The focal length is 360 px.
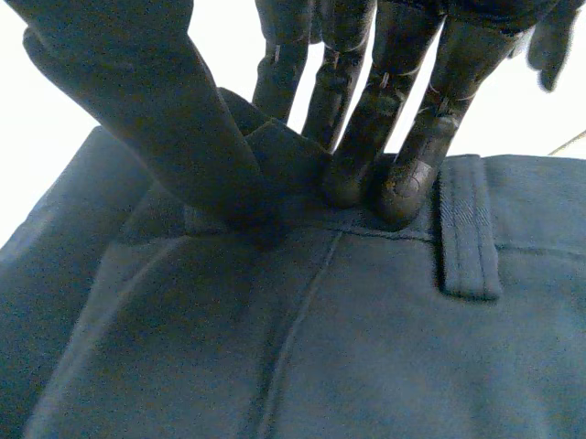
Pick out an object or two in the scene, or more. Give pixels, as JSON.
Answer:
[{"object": "shorts", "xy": [320, 339]}]

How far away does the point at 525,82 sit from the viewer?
64.9 centimetres

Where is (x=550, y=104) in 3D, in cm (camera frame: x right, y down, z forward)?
(50.0, -21.5, 68.5)

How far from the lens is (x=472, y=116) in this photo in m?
0.674

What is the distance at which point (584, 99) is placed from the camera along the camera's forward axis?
69.2cm

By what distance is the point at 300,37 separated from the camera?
14.9cm

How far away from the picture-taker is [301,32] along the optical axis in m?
0.147

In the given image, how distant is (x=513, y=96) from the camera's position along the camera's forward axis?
659 mm

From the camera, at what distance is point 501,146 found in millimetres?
709

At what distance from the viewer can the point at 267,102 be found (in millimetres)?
154

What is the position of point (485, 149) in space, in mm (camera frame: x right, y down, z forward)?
(389, -133, 712)
